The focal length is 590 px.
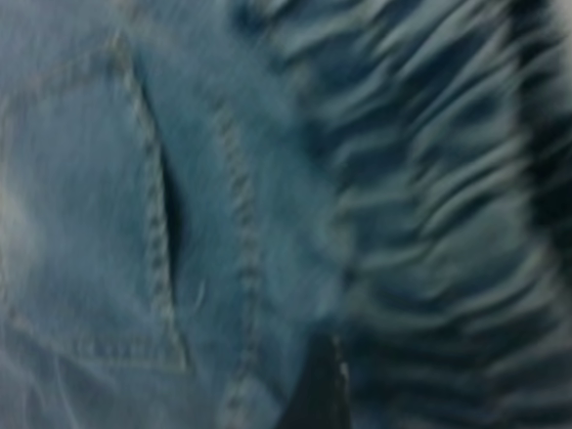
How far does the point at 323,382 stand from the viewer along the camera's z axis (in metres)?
0.103

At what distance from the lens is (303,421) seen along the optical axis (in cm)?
9.2

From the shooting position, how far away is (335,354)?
114mm

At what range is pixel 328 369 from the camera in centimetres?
10.8

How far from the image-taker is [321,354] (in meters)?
0.114
